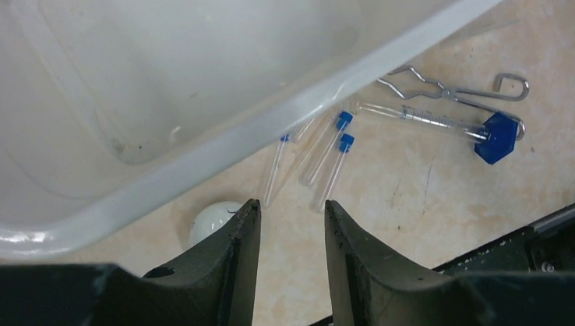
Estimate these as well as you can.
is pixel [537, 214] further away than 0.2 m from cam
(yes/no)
yes
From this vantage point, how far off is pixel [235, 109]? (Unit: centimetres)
about 31.9 cm
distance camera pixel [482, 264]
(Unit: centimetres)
about 38.4 cm
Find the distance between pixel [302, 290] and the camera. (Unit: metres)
about 0.337 m
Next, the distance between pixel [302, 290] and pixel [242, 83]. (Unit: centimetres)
about 21.2 cm
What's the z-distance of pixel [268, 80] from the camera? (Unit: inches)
about 12.8 in
